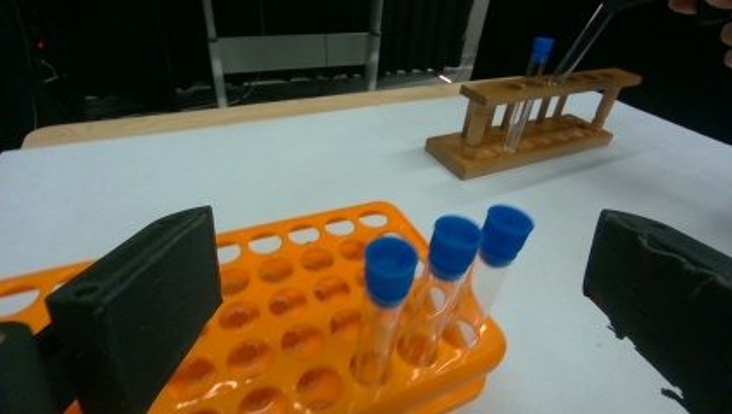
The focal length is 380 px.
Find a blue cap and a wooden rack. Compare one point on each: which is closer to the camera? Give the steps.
Blue cap: at (389, 254), depth ≈ 11.6 cm
Wooden rack: at (560, 133), depth ≈ 45.1 cm
Depths: 11.6 < 45.1
Answer: blue cap
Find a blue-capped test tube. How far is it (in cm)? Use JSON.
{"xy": [542, 42], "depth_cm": 34.6}
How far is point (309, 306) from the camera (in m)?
0.177
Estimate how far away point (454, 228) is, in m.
0.127
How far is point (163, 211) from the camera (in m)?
0.298
